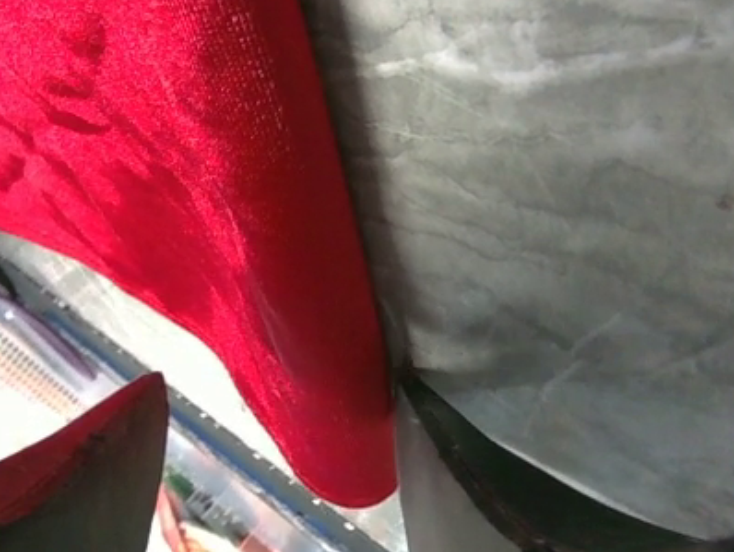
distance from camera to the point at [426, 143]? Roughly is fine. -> Looks like 88mm.
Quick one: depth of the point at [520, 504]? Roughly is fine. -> 83mm.
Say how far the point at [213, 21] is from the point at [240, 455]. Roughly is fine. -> About 341mm apart.
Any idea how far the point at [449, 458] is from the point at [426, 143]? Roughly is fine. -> About 42mm.
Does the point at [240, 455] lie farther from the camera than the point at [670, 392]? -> Yes.
